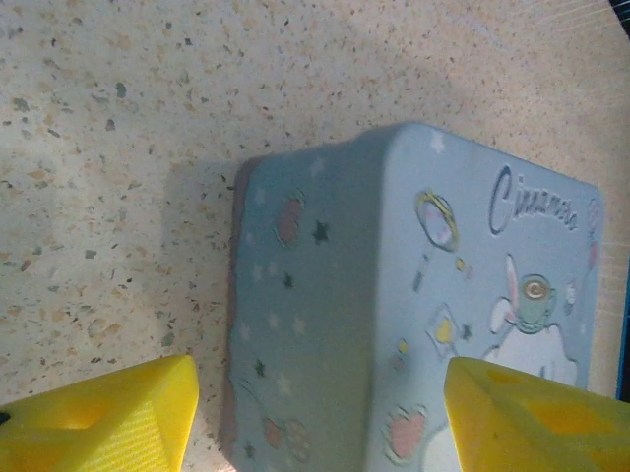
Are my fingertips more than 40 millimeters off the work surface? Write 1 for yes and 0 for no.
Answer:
1
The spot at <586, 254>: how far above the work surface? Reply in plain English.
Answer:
Relative to the work surface, the height of the spot at <586, 254> is 77 millimeters.
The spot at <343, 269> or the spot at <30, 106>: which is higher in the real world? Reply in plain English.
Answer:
The one that's higher is the spot at <343, 269>.
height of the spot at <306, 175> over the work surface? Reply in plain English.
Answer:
Measured up from the work surface, the spot at <306, 175> is at 44 millimeters.
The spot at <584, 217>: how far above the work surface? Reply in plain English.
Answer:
The spot at <584, 217> is 77 millimeters above the work surface.
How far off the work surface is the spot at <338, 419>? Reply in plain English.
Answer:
Measured up from the work surface, the spot at <338, 419> is at 65 millimeters.
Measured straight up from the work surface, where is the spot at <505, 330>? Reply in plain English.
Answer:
Relative to the work surface, the height of the spot at <505, 330> is 76 millimeters.
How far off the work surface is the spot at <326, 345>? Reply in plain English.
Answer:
The spot at <326, 345> is 58 millimeters above the work surface.
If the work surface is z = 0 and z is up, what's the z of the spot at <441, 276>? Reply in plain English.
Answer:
Relative to the work surface, the height of the spot at <441, 276> is 76 millimeters.
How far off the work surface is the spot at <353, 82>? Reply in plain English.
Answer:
Measured up from the work surface, the spot at <353, 82> is at 0 millimeters.
